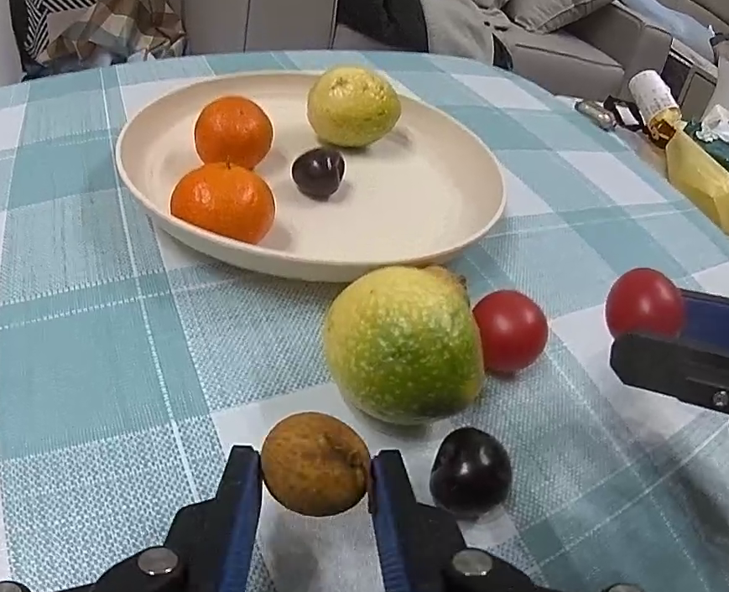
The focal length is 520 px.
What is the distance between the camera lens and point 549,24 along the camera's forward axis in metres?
1.538

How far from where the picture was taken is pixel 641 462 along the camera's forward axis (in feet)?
0.699

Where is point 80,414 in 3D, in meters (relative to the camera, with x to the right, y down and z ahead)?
(-0.113, 0.046, 0.180)

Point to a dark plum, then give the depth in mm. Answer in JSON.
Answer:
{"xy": [319, 172], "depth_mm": 295}

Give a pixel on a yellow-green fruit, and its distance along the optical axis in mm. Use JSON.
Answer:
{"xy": [355, 107], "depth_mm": 327}

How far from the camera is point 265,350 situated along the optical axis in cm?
22.4

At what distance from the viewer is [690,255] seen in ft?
1.232

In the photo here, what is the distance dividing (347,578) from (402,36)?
1262 mm

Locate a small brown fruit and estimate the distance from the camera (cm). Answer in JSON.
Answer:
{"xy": [317, 464], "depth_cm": 13.1}

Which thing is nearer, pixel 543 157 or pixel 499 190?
pixel 499 190

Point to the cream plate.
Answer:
[413, 241]

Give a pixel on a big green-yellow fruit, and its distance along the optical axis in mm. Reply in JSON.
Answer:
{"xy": [401, 346], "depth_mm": 176}

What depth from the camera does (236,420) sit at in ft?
0.640

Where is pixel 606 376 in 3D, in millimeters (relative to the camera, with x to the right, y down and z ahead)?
(129, 41, 251)

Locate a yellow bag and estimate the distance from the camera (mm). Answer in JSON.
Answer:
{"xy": [707, 183], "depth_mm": 681}

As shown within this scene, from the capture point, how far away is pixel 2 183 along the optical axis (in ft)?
0.920

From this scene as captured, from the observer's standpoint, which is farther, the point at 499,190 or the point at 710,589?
the point at 499,190

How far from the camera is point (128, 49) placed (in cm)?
142.3

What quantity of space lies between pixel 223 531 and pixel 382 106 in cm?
30.4

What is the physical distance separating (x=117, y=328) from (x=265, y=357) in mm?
70

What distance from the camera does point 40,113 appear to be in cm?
35.8

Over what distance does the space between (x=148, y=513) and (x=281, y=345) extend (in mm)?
96

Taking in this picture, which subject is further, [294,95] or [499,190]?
[294,95]
